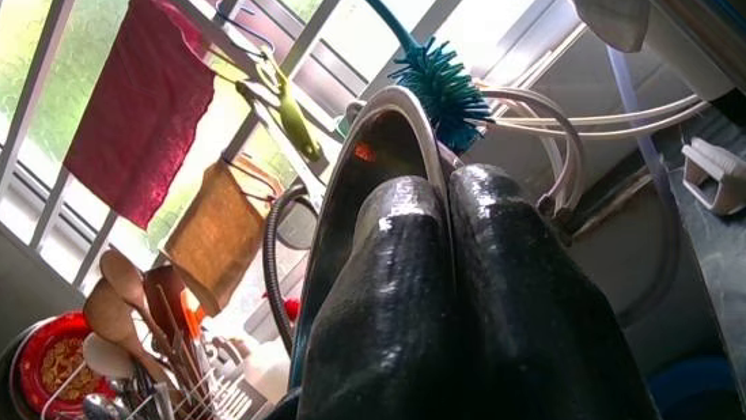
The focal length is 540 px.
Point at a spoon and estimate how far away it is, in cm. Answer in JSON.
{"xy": [108, 313], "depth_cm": 72.7}
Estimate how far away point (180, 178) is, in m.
0.768
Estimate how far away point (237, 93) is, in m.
0.656
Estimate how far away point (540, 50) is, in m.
0.585
